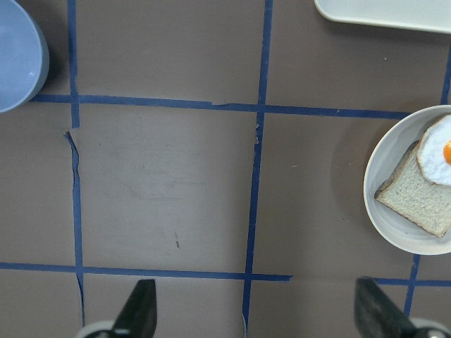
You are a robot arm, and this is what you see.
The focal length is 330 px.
<question>Moving the plate at (398,230) the greatest distance sideways to touch a side border, which border, right or left, would it touch?</question>
<answer>Left</answer>
<question>Would the plate at (398,230) sit on the left once the photo is rotated through 180 degrees?</question>
<answer>Yes</answer>
